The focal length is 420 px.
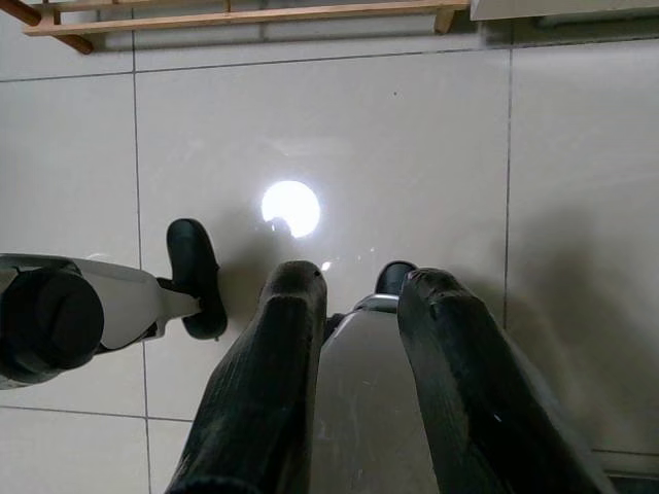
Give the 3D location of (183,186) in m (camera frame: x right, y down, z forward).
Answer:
(-0.239, -0.090, 0.680)

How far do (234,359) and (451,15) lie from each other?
609 millimetres

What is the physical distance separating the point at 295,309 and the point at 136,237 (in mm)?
699

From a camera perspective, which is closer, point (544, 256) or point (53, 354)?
point (53, 354)

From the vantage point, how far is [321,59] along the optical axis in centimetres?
62.7

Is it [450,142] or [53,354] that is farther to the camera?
[450,142]

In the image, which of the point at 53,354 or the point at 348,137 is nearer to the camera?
the point at 53,354

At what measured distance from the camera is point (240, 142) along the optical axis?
659 millimetres

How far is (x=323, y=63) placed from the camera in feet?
2.057

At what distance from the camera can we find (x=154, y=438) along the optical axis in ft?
2.320

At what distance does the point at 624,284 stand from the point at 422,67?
1.381ft

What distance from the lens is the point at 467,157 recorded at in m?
0.604

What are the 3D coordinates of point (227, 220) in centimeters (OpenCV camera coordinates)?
(-16.5, -3.5, 66.9)

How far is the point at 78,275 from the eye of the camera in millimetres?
355

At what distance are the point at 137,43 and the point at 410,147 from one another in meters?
0.469

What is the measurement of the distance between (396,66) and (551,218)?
313mm

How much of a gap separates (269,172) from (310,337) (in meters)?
0.608

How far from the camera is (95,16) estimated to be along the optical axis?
667 millimetres

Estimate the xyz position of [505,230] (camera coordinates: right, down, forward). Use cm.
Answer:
(25.3, -1.8, 60.3)

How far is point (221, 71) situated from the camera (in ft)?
2.147

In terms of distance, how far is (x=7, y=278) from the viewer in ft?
1.026
